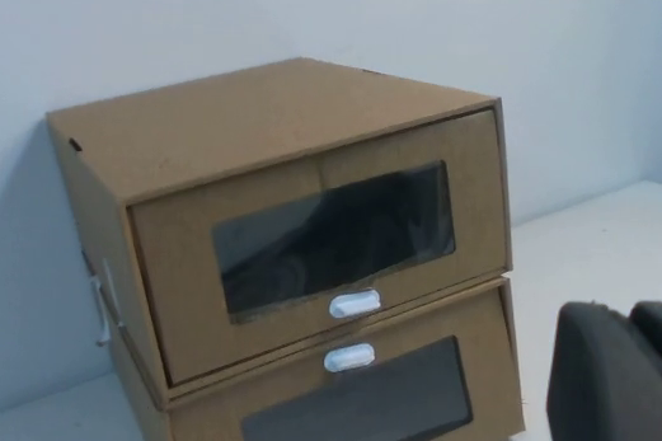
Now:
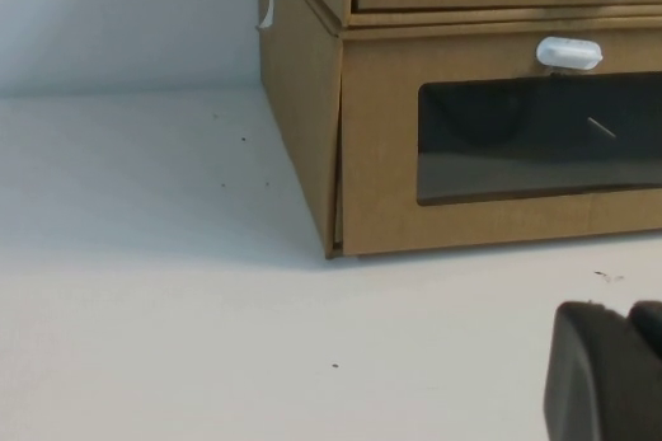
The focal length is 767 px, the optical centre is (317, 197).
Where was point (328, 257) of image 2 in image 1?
out of view
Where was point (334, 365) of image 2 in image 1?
out of view
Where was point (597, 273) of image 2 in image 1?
out of view
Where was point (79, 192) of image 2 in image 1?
out of view
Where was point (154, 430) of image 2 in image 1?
out of view
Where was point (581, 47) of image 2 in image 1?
[357, 351]
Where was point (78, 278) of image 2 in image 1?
out of view
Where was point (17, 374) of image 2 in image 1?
out of view
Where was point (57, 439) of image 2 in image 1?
out of view
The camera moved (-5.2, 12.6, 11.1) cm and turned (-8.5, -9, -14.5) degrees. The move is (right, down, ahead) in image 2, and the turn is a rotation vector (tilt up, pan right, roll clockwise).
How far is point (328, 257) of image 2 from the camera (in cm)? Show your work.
Match in image 1: out of view, so can't triangulate
Depth by eye ≈ 47.2 cm
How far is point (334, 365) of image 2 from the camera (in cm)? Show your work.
Match in image 1: out of view, so can't triangulate
Depth by eye ≈ 38.4 cm
